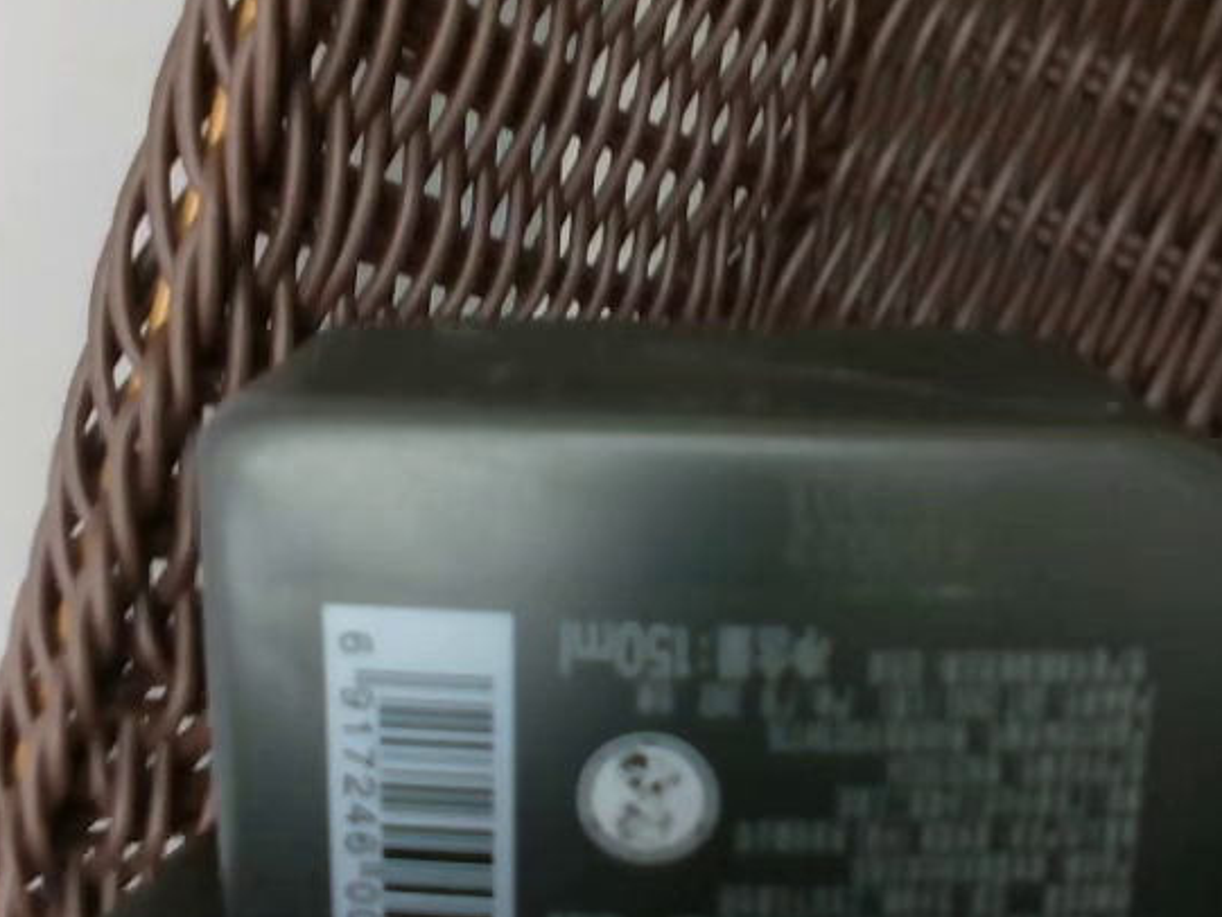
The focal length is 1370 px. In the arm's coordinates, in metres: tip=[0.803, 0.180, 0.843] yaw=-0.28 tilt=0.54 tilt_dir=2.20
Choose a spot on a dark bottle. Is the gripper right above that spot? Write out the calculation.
Dark bottle: at (723, 703)
Going straight down, the gripper lands at: (703, 817)
Offset right in the image ≈ 0.019 m
Offset up in the image ≈ 0.021 m
Image right, in the arm's axes = (cos(yaw), sin(yaw)) = (cos(-0.28), sin(-0.28)) = (0.961, -0.276)
Image up, in the arm's axes = (-sin(yaw), cos(yaw)) = (0.276, 0.961)
Move = offset right × image right + offset up × image up = 0.019 × (0.961, -0.276) + 0.021 × (0.276, 0.961) = (0.024, 0.015) m
Goal = tip + move = (0.803, 0.180) + (0.024, 0.015) = (0.827, 0.195) m
Distance to move = √(0.024² + 0.015²) = 0.028 m
Lined up (within 0.02 m)? 0.028 ≥ 0.02, so no
